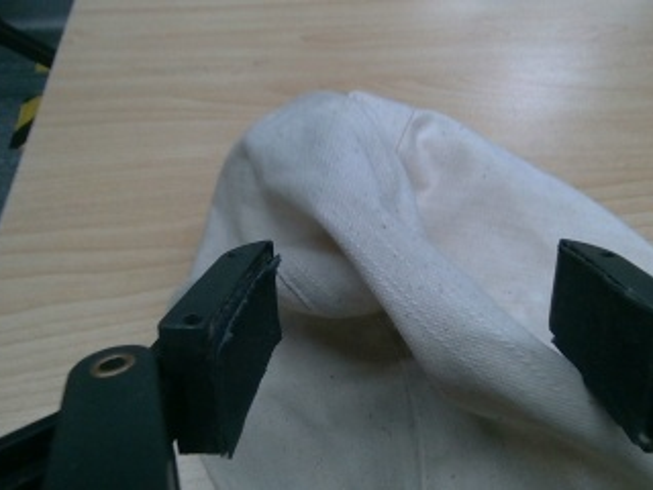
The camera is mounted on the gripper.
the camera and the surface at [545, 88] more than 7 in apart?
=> yes
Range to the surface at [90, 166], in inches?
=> 9.7 in
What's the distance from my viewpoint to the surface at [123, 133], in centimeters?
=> 26.0 cm
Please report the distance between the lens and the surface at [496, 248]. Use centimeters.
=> 20.9 cm
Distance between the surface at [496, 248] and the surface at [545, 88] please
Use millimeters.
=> 143 mm
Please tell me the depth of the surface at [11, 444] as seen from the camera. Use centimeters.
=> 6.5 cm
